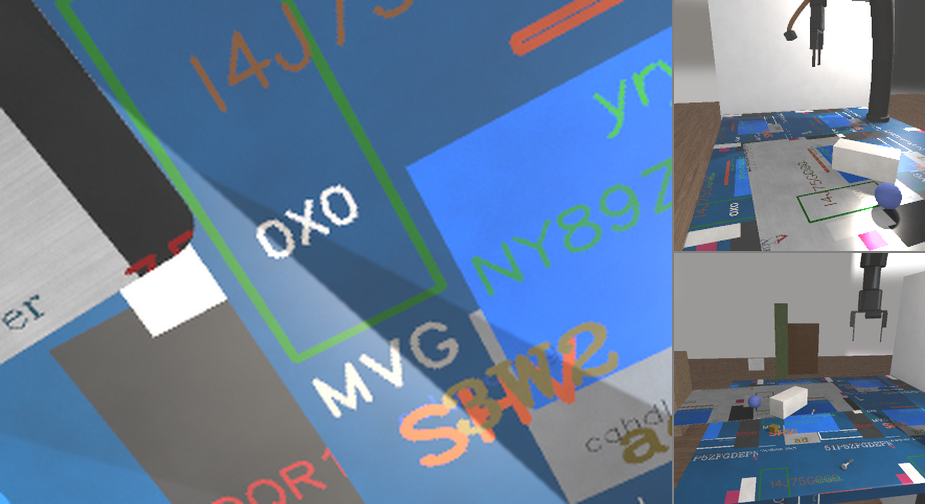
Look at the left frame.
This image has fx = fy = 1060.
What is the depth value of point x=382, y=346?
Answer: 34.5 cm.
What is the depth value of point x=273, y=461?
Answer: 36.1 cm.
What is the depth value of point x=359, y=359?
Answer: 34.6 cm.
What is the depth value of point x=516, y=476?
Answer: 37.7 cm.
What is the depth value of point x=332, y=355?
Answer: 34.4 cm.
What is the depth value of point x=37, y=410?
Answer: 33.9 cm.
